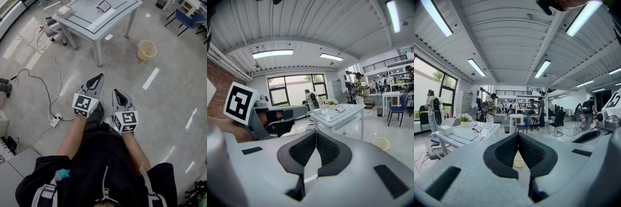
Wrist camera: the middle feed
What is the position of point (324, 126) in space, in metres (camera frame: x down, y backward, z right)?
(0.382, -0.972, 0.233)

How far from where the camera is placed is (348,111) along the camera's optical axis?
29.83 inches

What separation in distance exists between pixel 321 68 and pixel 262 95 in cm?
422.8

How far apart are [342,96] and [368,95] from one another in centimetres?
271.0

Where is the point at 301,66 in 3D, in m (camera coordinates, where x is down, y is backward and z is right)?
(-2.100, -3.146, -0.547)

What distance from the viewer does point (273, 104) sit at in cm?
315.0

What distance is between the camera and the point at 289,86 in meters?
3.423

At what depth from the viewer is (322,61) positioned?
2.912 m

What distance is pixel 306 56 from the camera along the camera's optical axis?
2367 millimetres

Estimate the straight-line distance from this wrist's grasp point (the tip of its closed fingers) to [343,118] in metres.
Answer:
0.646

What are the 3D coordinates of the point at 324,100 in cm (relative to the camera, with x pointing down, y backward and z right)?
(-25.0, -438.6, 104.2)

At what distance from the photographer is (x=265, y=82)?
2.741 meters

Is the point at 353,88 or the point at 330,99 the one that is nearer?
the point at 330,99

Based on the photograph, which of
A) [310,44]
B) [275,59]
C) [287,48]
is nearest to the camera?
[310,44]

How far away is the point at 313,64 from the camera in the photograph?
10.267 feet

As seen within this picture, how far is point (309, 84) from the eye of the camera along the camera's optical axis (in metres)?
3.847

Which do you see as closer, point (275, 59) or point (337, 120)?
point (337, 120)

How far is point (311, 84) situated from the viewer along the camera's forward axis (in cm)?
389.6

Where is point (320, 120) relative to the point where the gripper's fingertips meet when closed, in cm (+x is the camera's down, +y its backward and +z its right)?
(16.9, -62.9, 11.5)

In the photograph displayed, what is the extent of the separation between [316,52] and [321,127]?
280.8cm

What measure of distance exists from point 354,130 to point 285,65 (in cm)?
387.0

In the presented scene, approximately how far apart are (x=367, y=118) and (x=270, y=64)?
452.3 centimetres

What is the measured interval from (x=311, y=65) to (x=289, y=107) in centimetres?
384.5

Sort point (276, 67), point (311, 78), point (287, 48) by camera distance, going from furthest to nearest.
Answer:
point (311, 78)
point (276, 67)
point (287, 48)

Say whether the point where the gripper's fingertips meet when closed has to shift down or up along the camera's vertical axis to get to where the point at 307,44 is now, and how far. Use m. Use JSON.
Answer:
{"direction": "up", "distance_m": 2.070}

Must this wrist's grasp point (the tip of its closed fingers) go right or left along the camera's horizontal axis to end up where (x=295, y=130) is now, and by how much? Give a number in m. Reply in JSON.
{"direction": "left", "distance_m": 0.598}

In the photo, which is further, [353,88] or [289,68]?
[289,68]
